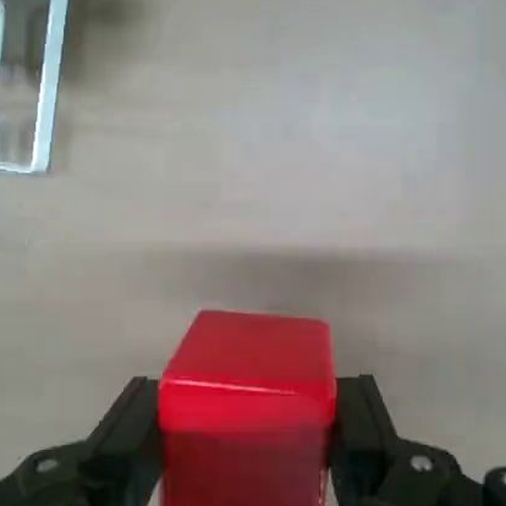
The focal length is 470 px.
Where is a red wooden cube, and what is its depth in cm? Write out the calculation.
Pixel: (246, 405)
Endpoints: (158, 411), (331, 427)
Size in pixels = sqrt((331 - 158)^2 + (427 - 411)^2) = 174 px
Physical size ≈ 4.4 cm
Depth = focal length * physical size / size in pixels = 470 * 4.4 / 174 = 11.9 cm
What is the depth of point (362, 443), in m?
0.106
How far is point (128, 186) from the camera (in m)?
0.278
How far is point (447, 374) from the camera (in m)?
0.276
